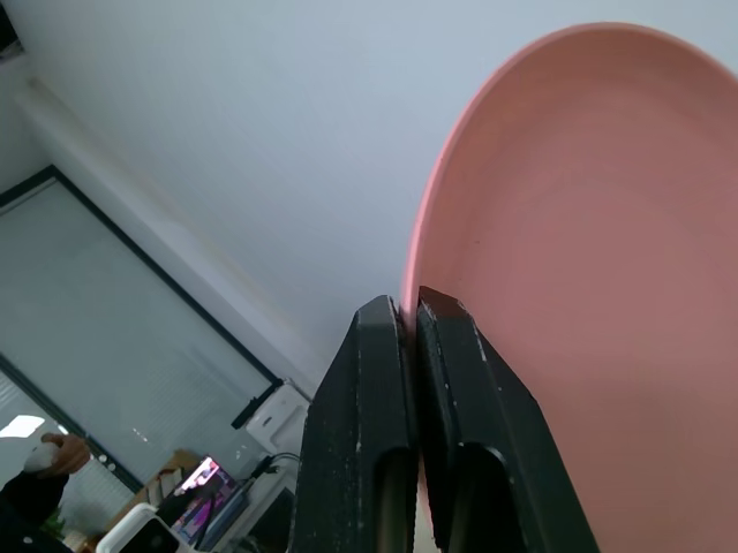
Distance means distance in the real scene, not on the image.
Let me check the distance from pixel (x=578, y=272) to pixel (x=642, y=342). 1.2 in
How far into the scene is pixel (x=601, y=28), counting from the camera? 5.0 in
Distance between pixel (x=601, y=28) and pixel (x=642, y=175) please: 2.0 in
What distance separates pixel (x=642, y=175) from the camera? 5.9 in
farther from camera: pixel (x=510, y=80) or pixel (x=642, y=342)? pixel (x=642, y=342)
